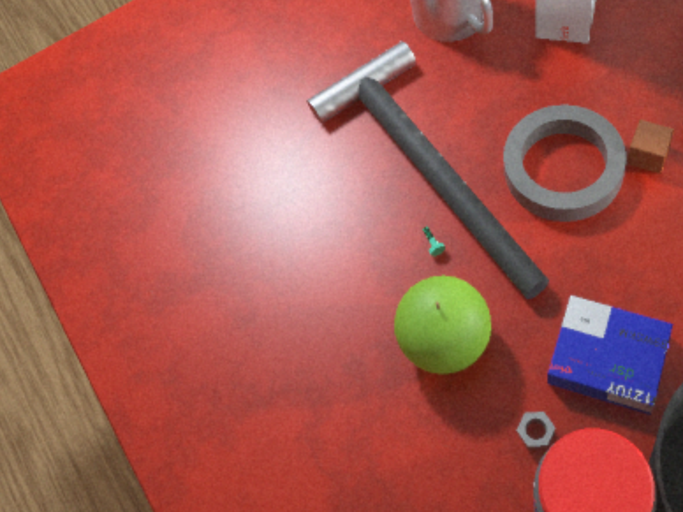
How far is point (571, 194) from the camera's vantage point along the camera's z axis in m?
0.789

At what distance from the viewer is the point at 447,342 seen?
0.713 m

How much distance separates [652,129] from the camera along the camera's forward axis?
793 millimetres

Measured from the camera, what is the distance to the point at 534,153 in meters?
0.839

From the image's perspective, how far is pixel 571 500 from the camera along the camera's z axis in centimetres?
60.4

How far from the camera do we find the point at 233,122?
0.916 meters

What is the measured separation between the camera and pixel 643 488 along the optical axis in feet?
1.963

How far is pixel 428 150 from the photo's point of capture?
0.832 meters

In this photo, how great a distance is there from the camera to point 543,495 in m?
0.609
